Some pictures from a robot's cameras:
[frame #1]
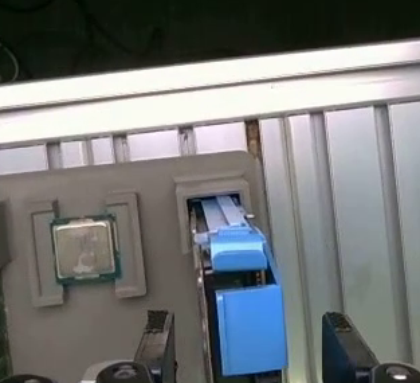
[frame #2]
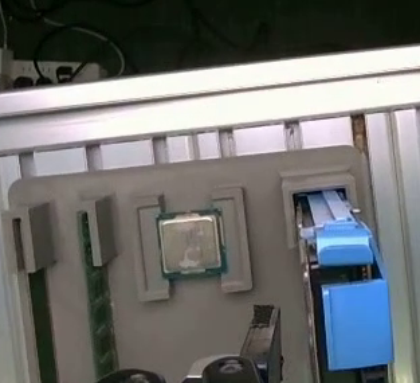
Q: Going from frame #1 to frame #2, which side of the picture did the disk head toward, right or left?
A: right
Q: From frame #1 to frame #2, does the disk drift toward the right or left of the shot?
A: right
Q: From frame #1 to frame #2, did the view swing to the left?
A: yes
